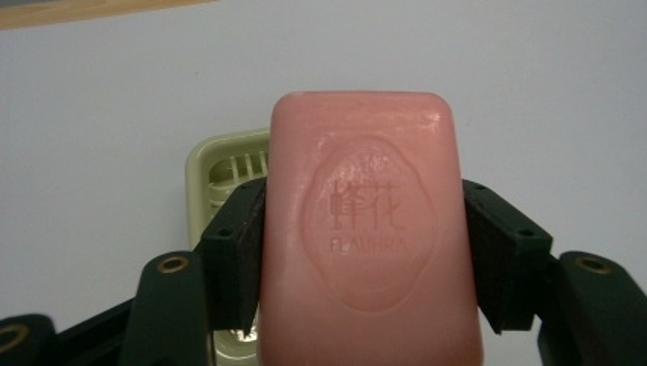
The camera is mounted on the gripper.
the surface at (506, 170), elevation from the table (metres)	0.000
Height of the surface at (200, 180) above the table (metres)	0.028
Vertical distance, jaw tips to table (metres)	0.088
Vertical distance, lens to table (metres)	0.190
